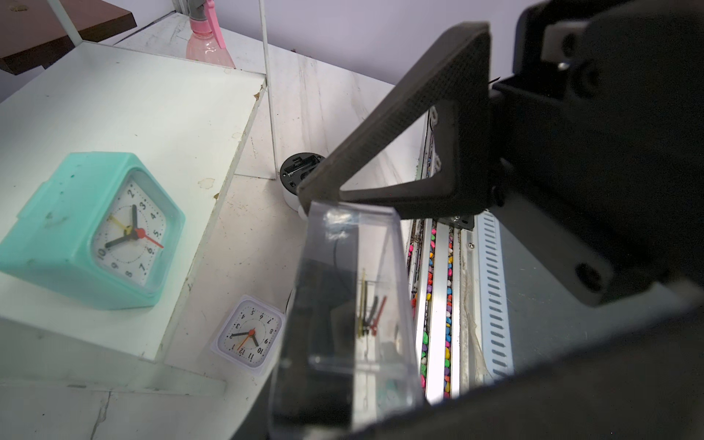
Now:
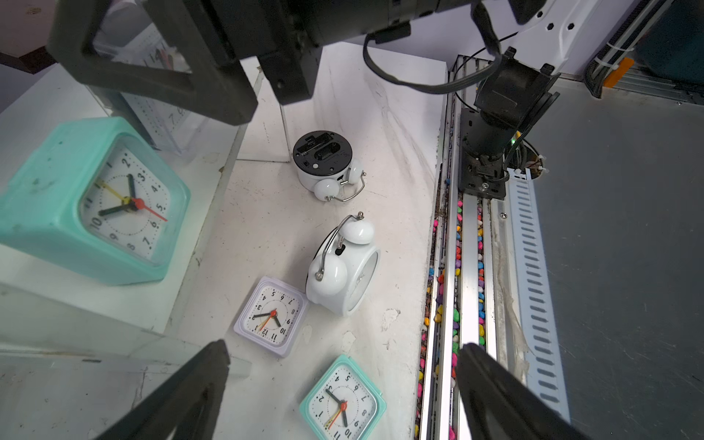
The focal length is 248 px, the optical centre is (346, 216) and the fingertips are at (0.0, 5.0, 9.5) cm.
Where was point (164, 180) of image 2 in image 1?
[162, 207]
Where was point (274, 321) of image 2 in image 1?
[252, 340]
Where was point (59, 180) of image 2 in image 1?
[73, 215]
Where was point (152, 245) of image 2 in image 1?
[147, 271]
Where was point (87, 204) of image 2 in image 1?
[96, 237]
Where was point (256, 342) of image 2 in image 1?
[232, 362]
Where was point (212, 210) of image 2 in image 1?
[205, 236]
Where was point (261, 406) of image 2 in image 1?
[233, 426]
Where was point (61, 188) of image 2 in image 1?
[76, 224]
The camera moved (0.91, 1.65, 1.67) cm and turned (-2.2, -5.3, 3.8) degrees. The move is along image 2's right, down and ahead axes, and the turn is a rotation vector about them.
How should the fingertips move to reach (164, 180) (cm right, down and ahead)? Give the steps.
Match in image 1: (162, 207)
Lens distortion: small
Without the rotation = (162, 207) rotated by (2.2, 5.3, -3.8) degrees = (195, 209)
Parallax in x = 195 - 164 = 31 px
Pixels from centre = 195 - 346 = -151 px
Depth = (focal length * move right - pixels from centre * move ahead) / parallax = (248 * 0.91 - (-151) * 1.67) / 31 = (225.68 - (-252.17)) / 31 = 477.85 / 31 = 15.4 cm
Right of the camera ≈ -11.4 cm
Down from the camera ≈ -2.1 cm
From the fingertips = (right, down, depth) - fingertips = (-11.4, -2.1, 15.4) - (0.0, 5.0, 9.5) = (-11.4, -7.1, 5.9) cm
Between the fingers? no
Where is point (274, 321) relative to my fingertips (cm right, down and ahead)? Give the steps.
Match in image 1: (252, 340)
Lens distortion: small
Without the rotation = (252, 340) rotated by (2.2, 5.3, -3.8) degrees = (286, 330)
Parallax in x = 286 - 274 = 12 px
Pixels from centre = 286 - 346 = -60 px
Depth = (focal length * move right - pixels from centre * move ahead) / parallax = (248 * 0.91 - (-60) * 1.67) / 12 = (225.68 - (-100.2)) / 12 = 325.88 / 12 = 27.2 cm
Right of the camera ≈ -7.9 cm
Down from the camera ≈ 10.8 cm
From the fingertips = (right, down, depth) - fingertips = (-7.9, 10.8, 27.2) - (0.0, 5.0, 9.5) = (-7.9, 5.8, 17.7) cm
Between the fingers? no
